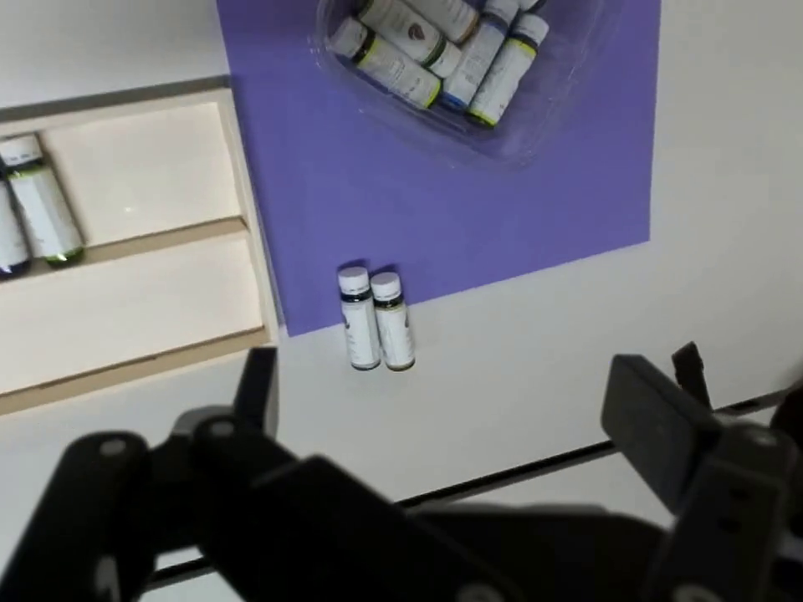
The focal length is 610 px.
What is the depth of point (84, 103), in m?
0.37
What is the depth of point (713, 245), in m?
0.57
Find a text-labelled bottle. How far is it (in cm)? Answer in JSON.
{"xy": [53, 231], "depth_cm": 37.7}
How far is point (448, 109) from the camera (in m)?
0.43
